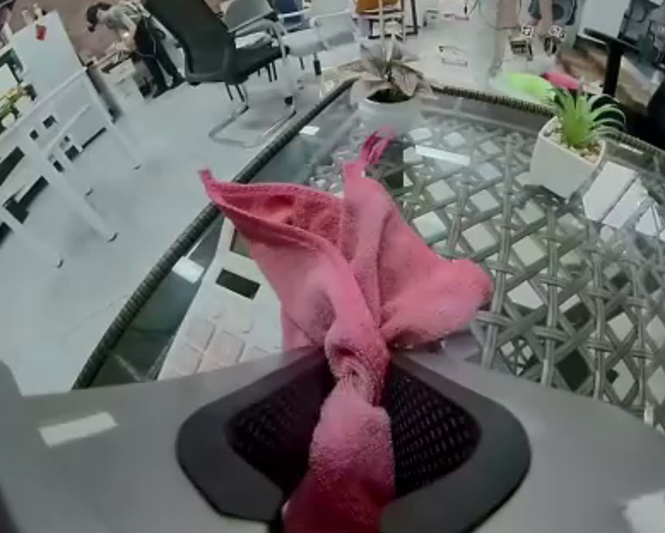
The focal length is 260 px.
In the real scene, pixel column 272, row 93 and pixel column 385, row 144 are separated by 206.0 cm, point to point.
The additional distance from the camera to pixel column 270, row 128, beyond pixel column 508, row 345, is 134.7 cm.
Seen from the camera, pixel column 305, row 53 lies at a depth of 122.9 cm.
Straight-line distance, pixel column 508, row 345 to pixel column 305, row 53: 173.3 cm.
Pixel column 272, row 93 has a depth from the camera of 177.9 cm.
The scene depth at pixel column 385, row 144 is 24.4 cm.
The scene depth at pixel column 539, row 89 is 87.8 cm.
